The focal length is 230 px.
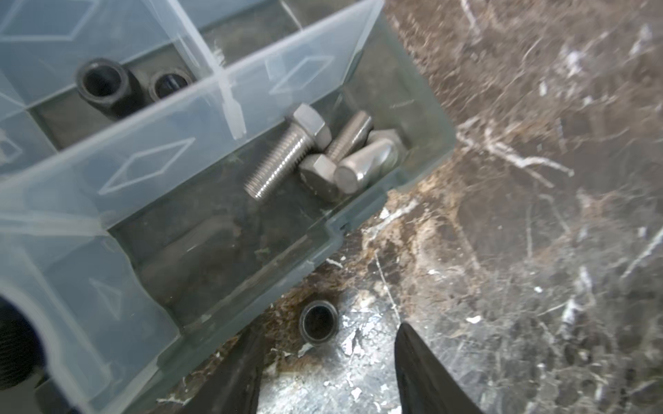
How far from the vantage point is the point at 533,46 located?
0.630 feet

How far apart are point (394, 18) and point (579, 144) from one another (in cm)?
17.7

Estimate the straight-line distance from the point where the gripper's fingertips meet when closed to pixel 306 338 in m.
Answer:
0.025

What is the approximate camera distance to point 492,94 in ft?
0.576

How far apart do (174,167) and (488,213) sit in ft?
0.618

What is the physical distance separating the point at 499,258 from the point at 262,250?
0.156 metres

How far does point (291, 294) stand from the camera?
126 mm

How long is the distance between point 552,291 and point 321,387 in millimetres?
172

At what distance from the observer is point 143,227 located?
0.371 ft

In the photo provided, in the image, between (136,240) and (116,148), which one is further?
(136,240)

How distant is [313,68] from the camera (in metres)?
0.106

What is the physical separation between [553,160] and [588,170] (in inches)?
1.48

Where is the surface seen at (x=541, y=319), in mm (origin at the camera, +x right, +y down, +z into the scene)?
(147, 73, 160)

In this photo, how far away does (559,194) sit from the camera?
0.178 m

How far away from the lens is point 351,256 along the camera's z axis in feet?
0.446

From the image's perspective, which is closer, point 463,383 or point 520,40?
point 463,383

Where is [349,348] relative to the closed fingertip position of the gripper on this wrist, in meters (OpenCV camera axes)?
(0.012, 0.023, 0.035)

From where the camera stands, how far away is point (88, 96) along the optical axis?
10.4 centimetres

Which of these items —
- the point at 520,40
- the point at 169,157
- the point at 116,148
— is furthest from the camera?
the point at 520,40

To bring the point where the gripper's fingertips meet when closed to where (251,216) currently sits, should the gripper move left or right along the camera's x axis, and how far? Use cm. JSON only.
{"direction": "left", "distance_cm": 4.1}

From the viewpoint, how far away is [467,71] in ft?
0.568

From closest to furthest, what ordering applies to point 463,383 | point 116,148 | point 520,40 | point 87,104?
point 116,148, point 87,104, point 463,383, point 520,40

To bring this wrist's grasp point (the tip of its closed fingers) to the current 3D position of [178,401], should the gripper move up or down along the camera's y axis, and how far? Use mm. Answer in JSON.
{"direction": "down", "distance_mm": 35}

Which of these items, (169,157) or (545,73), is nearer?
(169,157)

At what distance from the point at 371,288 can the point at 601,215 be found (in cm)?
20.2

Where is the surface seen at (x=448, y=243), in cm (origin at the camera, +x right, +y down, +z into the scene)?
(7.8, 2.2, 15.1)

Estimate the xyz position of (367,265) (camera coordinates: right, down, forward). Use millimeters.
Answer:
(23, 33, 137)
